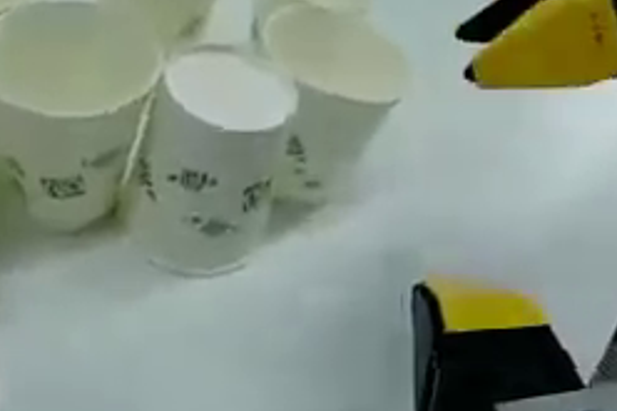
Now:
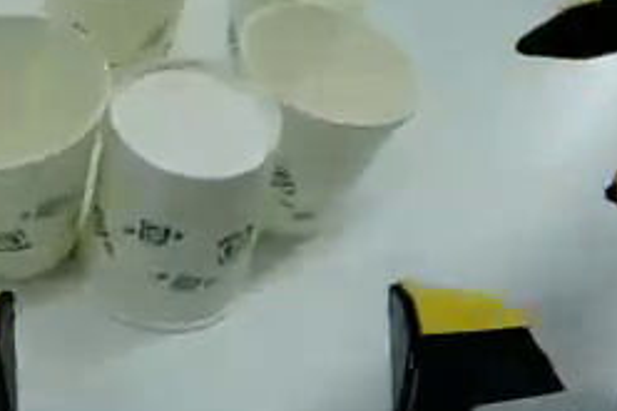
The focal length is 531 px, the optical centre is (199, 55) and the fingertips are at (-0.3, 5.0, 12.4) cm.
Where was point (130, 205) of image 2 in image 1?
[174, 156]
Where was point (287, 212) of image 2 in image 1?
[298, 180]
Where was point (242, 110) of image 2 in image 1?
[266, 86]
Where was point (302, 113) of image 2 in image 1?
[315, 89]
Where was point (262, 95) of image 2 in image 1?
[282, 74]
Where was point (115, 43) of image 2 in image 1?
[159, 29]
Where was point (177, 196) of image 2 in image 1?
[212, 150]
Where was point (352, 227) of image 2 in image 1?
[356, 195]
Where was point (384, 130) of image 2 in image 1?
[383, 109]
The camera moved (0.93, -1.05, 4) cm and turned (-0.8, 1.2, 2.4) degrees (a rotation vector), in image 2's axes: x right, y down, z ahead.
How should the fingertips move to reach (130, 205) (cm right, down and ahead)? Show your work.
Same point in image 1: (174, 156)
Lens distortion: too large to triangulate
Estimated depth ≈ 15.6 cm
Right of the camera = (x − centre x) × depth ÷ focal length = (130 − 199) × 15.6 ÷ 531 = -2.0 cm
Down from the camera = (y − centre y) × depth ÷ focal length = (205 − 55) × 15.6 ÷ 531 = 4.4 cm
From the fingertips = (right, down, depth) − fingertips = (-2.0, 4.4, 15.6) − (-0.3, 5.0, 12.4) = (-1.7, -0.6, 3.2) cm
Would closing now pinch that exact spot? no
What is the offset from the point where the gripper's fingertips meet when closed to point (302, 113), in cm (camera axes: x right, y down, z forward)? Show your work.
Same point in image 1: (315, 89)
Lens distortion: small
With the camera's turn undone = (315, 89) rotated by (0.8, -1.2, -2.4) degrees = (304, 77)
Parallax in y = 77 − 113 = -36 px
Pixels from centre = 77 − 55 = 22 px
Depth = (focal length × move down − pixels from centre × move ahead) ÷ parallax = (531 × (-1.05) − 22 × 4) ÷ (-36) = (-557.55 − 88) ÷ (-36) = -645.55 ÷ (-36) = 17.9 cm
Right of the camera = (x − centre x) × depth ÷ focal length = (302 − 199) × 17.9 ÷ 531 = 3.5 cm
Down from the camera = (y − centre y) × depth ÷ focal length = (113 − 55) × 17.9 ÷ 531 = 2.0 cm
From the fingertips = (right, down, depth) − fingertips = (3.5, 2.0, 17.9) − (-0.3, 5.0, 12.4) = (3.8, -3.0, 5.5) cm
Would closing now pinch that exact spot? no
